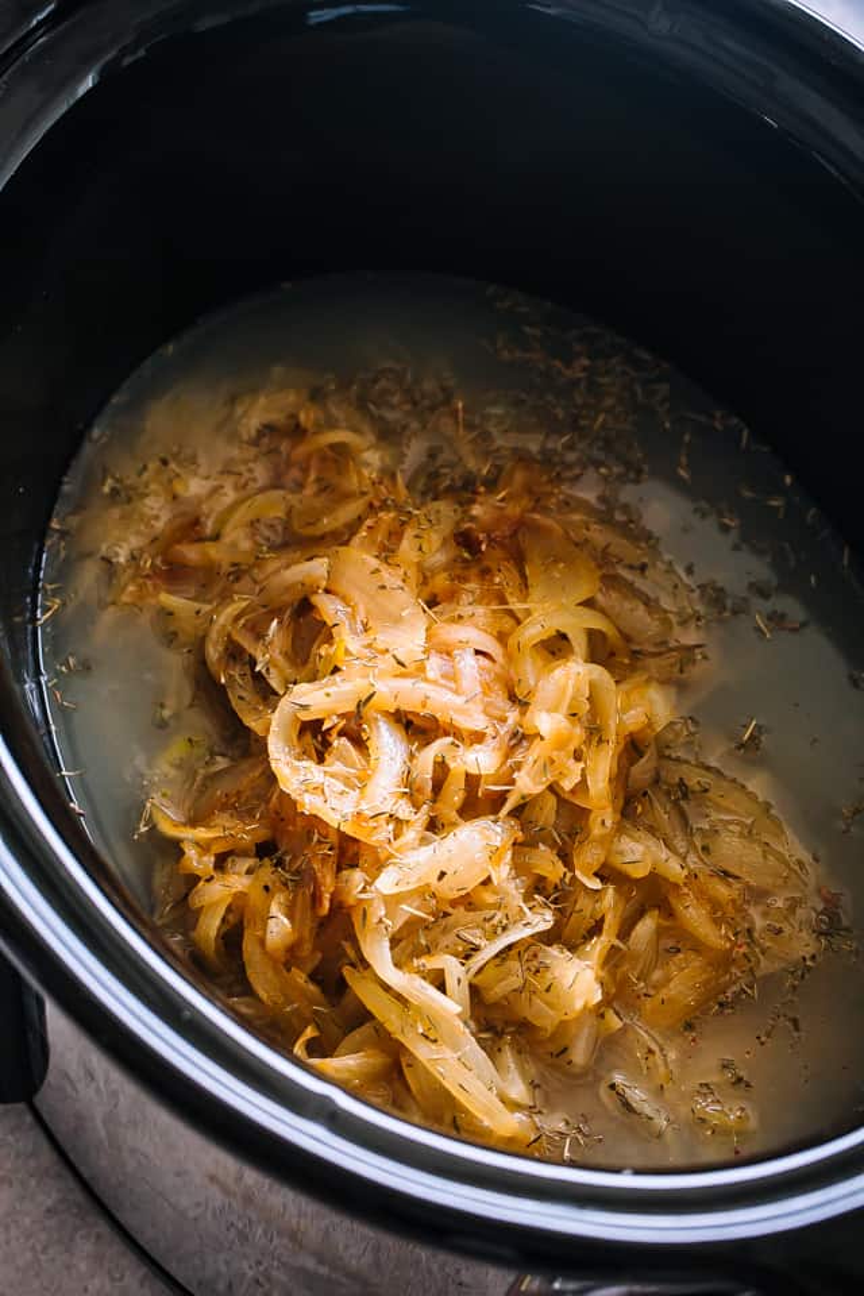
Query: I'm checking: the pile of onions further than 0.31 metres from the camera?
Result: yes
Query: checking depth order, the spot at column 164, row 975 or the spot at column 162, row 316 nearer the camera?
Result: Going with the spot at column 164, row 975.
Query: what is distance between the spot at column 266, row 628 and the pile of onions at column 444, row 772
Result: About 0.059 metres.
Query: For this image, is the spot at column 266, row 628 less than 1.2 metres away from the camera?
Result: yes
Query: Please verify whether the lens is less than 0.31 metres from the spot at column 227, row 266.
Result: no
Query: how far between the spot at column 164, row 975 and the spot at column 162, row 316
Result: About 0.209 metres apart.
